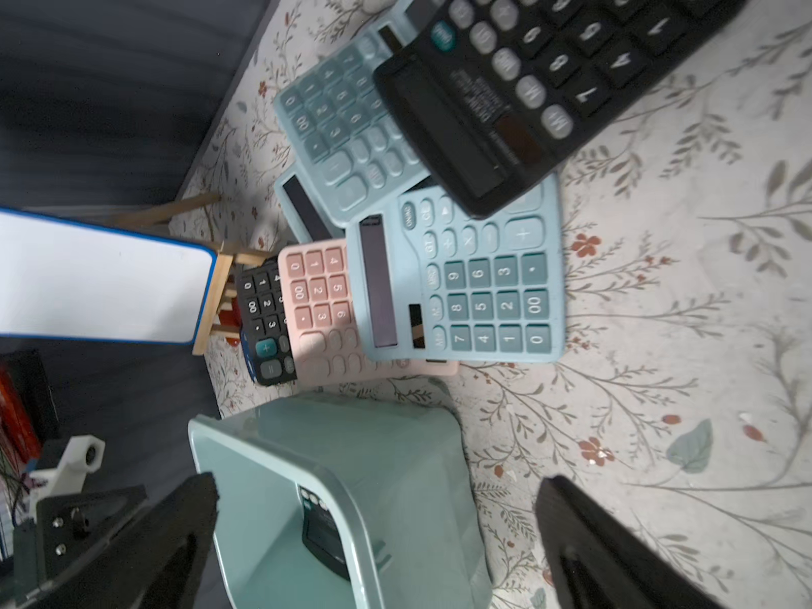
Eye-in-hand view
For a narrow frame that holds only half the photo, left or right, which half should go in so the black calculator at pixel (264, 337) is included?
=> left
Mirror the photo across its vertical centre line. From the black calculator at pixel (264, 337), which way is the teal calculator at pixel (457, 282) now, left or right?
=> left
